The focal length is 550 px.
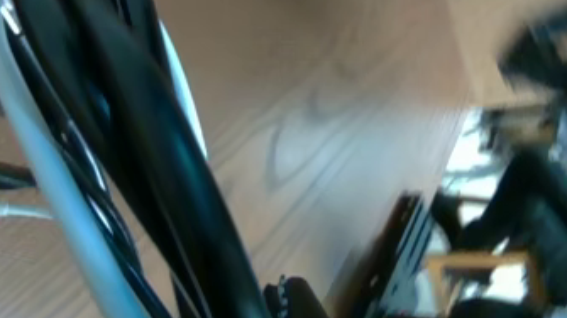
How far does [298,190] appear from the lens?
1.635 ft

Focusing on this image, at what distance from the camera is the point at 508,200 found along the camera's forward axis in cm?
202.1

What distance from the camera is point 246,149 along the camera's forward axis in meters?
0.438

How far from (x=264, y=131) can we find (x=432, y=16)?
481 mm

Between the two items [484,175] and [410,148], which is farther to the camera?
[484,175]

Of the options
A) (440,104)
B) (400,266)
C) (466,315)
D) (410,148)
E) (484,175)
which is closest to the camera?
(466,315)

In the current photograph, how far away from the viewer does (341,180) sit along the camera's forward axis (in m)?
0.565

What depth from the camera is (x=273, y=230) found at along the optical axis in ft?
1.519

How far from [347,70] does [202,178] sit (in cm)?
54.3

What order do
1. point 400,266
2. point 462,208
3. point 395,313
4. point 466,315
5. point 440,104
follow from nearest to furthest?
point 466,315 → point 395,313 → point 400,266 → point 440,104 → point 462,208

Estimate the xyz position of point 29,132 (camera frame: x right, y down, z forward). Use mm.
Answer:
(-32, -3, 67)

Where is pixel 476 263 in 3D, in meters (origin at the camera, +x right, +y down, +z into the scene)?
(0.679, 0.364, 2.013)

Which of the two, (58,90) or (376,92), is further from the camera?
(376,92)

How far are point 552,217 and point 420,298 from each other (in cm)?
149.1

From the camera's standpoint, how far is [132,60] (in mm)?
65

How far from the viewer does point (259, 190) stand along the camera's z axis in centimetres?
45.0

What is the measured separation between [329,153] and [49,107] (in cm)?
48.7

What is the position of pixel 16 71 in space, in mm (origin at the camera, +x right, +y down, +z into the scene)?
(-34, -11, 68)

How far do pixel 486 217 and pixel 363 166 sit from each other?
1.616m

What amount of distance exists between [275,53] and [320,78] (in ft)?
0.254

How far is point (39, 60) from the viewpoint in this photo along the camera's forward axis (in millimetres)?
67

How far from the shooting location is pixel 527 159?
2.102m

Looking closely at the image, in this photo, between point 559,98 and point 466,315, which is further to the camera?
point 466,315
